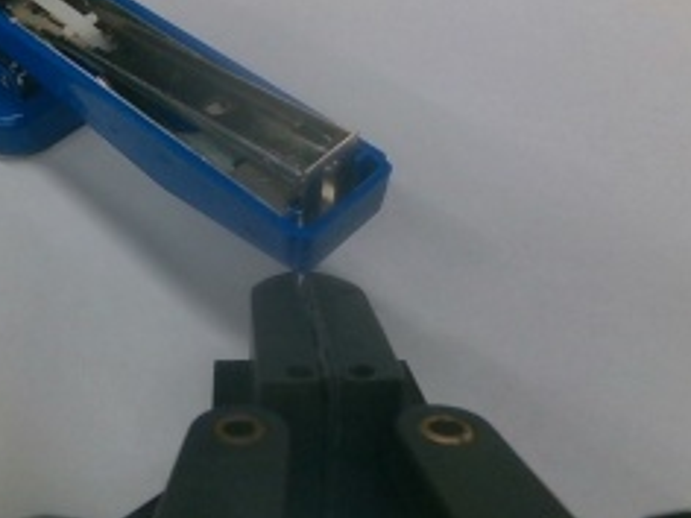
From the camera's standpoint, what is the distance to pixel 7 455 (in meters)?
0.108

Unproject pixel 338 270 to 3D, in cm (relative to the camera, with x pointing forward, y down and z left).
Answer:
(14.1, 0.3, 0.2)

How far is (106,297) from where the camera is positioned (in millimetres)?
129

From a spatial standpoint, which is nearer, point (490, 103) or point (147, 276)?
point (147, 276)

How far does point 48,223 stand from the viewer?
0.138 metres

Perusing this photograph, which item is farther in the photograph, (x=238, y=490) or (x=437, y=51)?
(x=437, y=51)

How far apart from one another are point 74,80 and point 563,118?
12.3 centimetres

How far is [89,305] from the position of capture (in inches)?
5.04

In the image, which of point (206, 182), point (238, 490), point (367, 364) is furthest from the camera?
point (206, 182)

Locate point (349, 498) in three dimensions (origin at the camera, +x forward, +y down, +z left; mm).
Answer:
(78, 29, 0)

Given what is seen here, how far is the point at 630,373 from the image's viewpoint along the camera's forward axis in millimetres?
135

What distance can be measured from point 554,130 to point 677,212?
0.035m

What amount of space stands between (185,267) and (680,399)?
0.102 m

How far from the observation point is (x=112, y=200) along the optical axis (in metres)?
0.145

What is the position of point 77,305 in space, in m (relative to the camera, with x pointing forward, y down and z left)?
(0.128, 0.010, 0.057)

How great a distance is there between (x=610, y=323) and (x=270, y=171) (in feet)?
0.265

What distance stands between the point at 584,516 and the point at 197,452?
8.1 centimetres

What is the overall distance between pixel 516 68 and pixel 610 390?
0.314 feet

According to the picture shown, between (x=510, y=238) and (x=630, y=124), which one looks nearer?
(x=510, y=238)

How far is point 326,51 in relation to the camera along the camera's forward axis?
184 mm

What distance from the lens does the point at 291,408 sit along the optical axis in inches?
3.03

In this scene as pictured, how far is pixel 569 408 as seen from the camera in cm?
12.9

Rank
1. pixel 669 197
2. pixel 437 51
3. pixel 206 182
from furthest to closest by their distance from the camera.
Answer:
pixel 437 51 > pixel 669 197 > pixel 206 182
